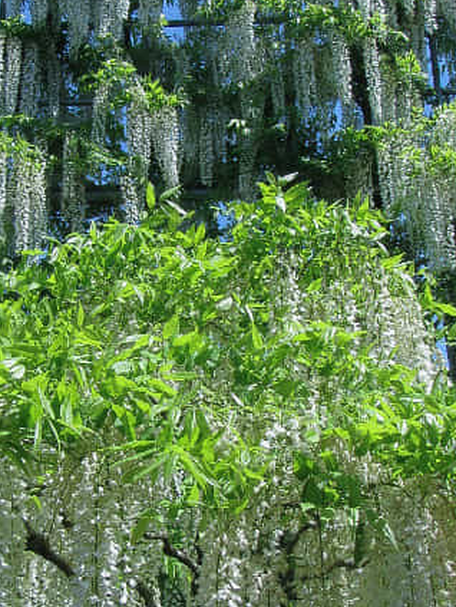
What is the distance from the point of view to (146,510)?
2.96m

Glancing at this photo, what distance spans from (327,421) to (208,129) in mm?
5284

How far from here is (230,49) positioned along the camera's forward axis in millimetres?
8238

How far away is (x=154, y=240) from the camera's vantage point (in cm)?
399

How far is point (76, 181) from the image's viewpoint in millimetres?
7727

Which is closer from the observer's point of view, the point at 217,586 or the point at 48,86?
the point at 217,586

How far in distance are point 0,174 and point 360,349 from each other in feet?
14.5

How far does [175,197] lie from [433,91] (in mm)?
2370

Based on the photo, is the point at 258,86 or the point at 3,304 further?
the point at 258,86

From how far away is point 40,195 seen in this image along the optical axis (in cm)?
750

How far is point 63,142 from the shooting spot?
25.8ft

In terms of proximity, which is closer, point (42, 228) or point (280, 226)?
point (280, 226)

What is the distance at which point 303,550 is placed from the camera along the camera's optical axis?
3.69 metres

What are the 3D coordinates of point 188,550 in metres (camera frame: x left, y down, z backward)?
(0.15, 0.92, -3.90)

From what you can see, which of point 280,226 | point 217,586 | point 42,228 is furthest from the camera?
point 42,228

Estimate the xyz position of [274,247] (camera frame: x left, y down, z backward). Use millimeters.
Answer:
(-171, -205, -3901)

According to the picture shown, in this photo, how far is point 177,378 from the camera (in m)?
2.98

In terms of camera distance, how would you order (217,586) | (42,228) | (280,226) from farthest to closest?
(42,228)
(280,226)
(217,586)

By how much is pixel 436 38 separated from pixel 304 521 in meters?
6.26

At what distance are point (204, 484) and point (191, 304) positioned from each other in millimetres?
1084

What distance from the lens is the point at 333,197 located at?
25.2 ft

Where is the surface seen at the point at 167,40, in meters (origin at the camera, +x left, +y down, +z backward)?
(0.49, -2.10, -8.53)

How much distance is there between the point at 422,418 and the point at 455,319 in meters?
4.25
